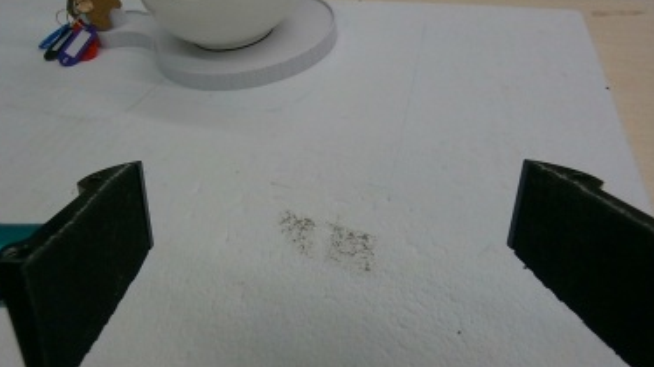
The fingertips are 7.7 centimetres off the work surface.
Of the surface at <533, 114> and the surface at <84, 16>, the surface at <533, 114> is lower.
